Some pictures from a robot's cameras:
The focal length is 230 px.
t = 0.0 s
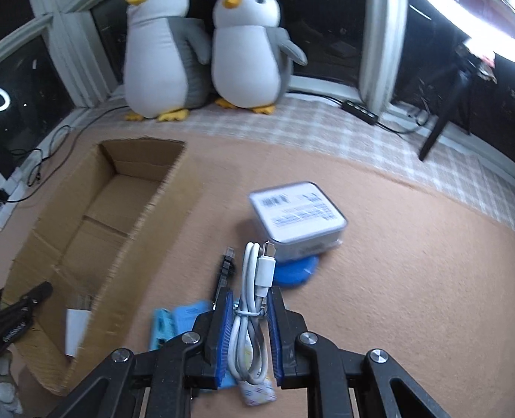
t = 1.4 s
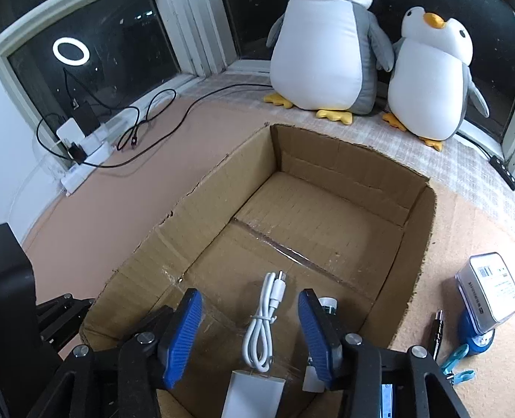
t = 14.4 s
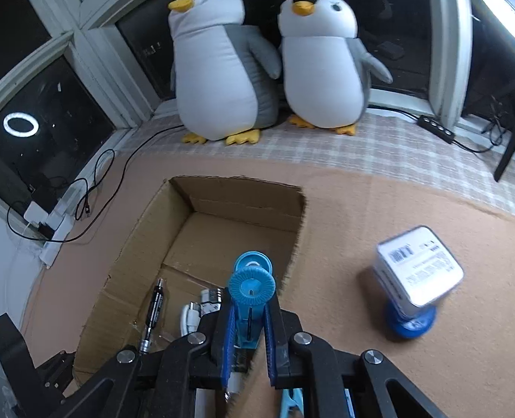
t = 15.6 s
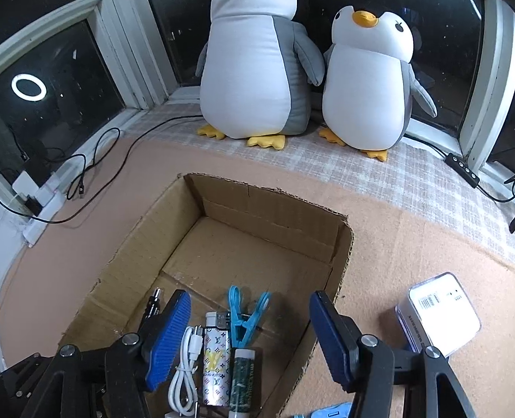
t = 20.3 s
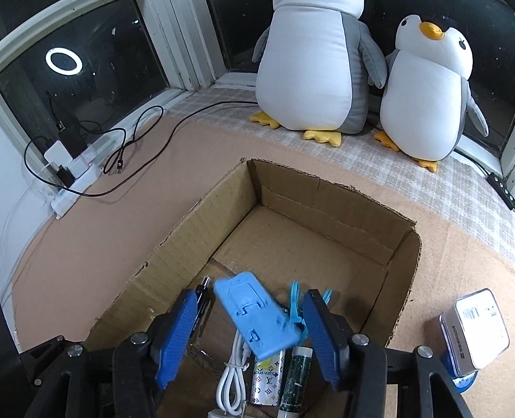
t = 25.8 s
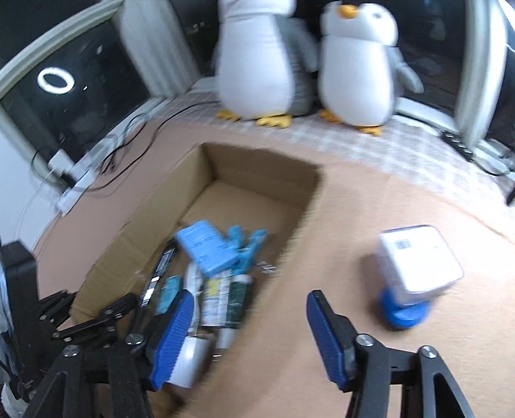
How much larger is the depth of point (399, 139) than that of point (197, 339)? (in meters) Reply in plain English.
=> Around 0.137m, I think.
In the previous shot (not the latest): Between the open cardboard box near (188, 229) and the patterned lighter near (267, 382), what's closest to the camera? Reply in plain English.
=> The patterned lighter is closer to the camera.
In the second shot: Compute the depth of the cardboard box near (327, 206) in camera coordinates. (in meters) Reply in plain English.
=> Maybe 0.216m.
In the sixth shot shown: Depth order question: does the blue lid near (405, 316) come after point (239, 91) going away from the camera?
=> nope
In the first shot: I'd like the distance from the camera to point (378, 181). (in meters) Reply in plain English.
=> Roughly 0.250m.
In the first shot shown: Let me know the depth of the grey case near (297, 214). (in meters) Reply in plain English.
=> I'd say 0.187m.
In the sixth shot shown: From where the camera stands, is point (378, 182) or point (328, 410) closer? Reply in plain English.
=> Point (328, 410) is closer to the camera.
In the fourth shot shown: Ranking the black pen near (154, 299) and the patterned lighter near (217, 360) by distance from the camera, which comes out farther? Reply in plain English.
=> My answer is the black pen.
